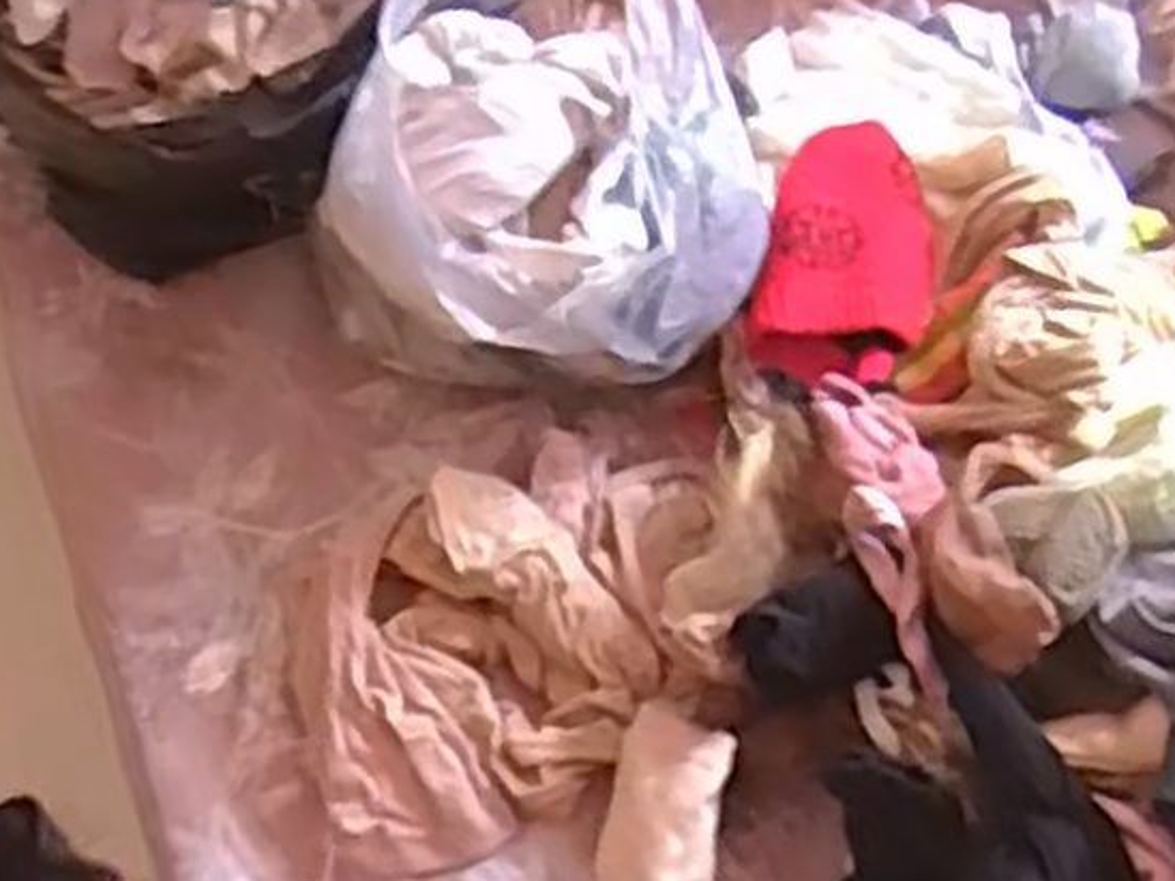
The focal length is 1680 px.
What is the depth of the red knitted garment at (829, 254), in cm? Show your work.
Edge pixels: (862, 122), (863, 386)
Real size ≈ 13.4 cm
Apparent size = √((863 - 862)² + (386 - 122)²) = 264 px
Depth = focal length · real size / apparent size = 1680 · 13.4 / 264 = 85.3 cm
